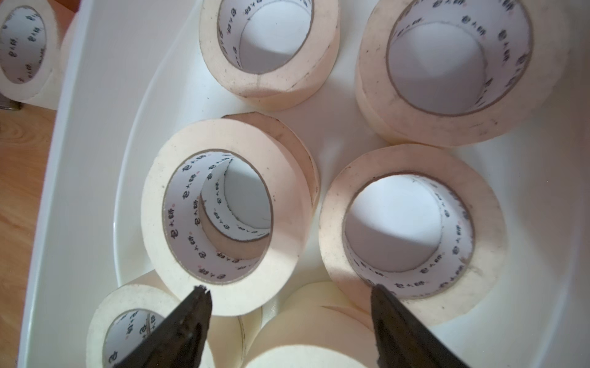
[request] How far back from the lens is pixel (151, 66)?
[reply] 18.4 centimeters.
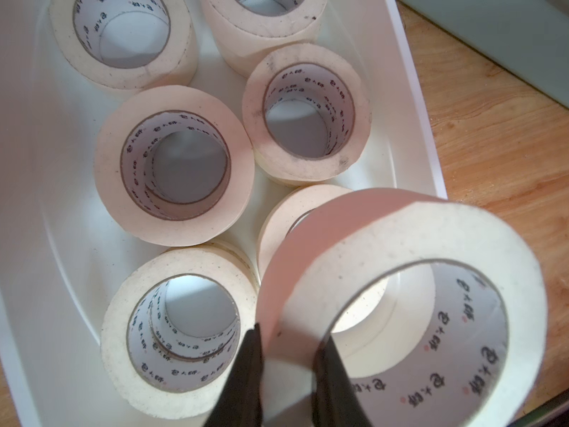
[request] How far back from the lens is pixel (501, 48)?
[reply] 27.5 centimeters.
